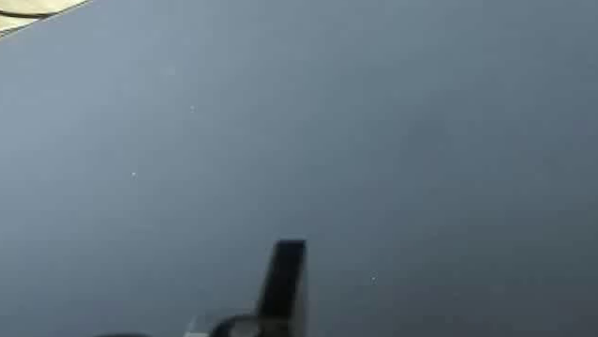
point 125,113 depth estimate (meters): 0.47
point 91,100 z distance from camera (meters): 0.47
3D distance between point 125,113 and point 38,256 (meters): 0.12
point 412,304–point 113,7 distance (meters): 0.27
viewer distance to point 113,7 (meters): 0.46
point 38,256 depth estimate (meters): 0.50
point 2,283 depth (from camera) (meters): 0.51
